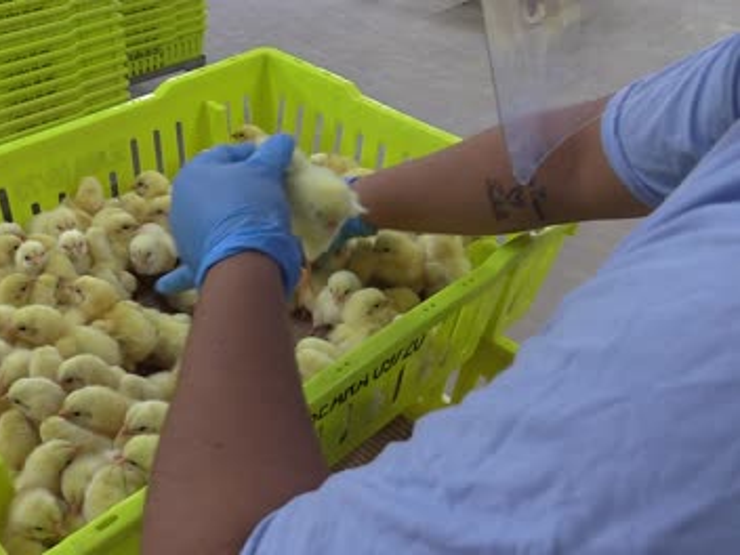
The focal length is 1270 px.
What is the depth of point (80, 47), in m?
1.21
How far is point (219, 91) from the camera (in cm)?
108.3
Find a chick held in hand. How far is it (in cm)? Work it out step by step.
Pixel: (312, 198)
Edges: (255, 127), (337, 232)
Span in pixels = √((337 − 255)² + (232 − 127)²) = 133 px
Actual span ≈ 9.3 cm
Depth = focal length × actual span / span in pixels = 1270 × 9.3 / 133 = 88.8 cm
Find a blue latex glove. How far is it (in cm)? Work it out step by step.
Pixel: (232, 213)
Edges: (173, 293), (286, 135)
Span in pixels = √((286 − 173)² + (293 − 135)²) = 194 px
Actual span ≈ 12.6 cm
Depth = focal length × actual span / span in pixels = 1270 × 12.6 / 194 = 82.5 cm
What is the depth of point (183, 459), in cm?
63.5
